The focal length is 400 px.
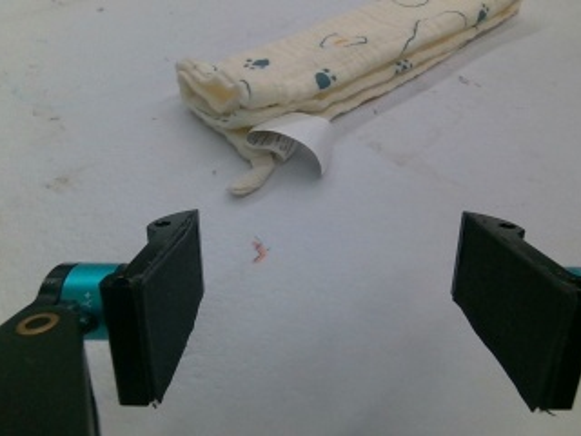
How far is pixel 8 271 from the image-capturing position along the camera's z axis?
0.534ft

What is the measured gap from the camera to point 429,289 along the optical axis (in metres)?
0.163

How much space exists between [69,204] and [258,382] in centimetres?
12.4

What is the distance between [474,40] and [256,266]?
0.840 ft

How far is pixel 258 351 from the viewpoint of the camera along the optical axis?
145 millimetres

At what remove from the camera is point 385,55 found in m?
0.237

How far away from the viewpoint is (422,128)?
0.755ft

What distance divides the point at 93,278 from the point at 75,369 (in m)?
0.026

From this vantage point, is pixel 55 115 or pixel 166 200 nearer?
pixel 166 200

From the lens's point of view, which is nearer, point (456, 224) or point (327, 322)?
point (327, 322)

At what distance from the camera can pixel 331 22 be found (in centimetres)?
26.6

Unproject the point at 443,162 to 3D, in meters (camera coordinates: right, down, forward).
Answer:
(0.083, -0.030, 0.212)

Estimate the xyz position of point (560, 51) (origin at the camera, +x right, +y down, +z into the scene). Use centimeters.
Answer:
(20.2, -12.4, 29.2)

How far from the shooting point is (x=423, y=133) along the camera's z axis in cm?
22.7

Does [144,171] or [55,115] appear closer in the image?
[144,171]

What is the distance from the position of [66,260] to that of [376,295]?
13.2 centimetres

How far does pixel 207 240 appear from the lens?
17.6 centimetres

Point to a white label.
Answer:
[298,142]
